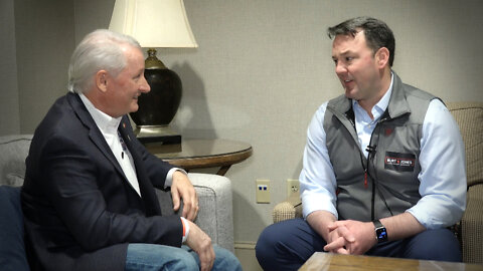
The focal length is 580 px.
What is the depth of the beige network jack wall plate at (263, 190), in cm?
286.7
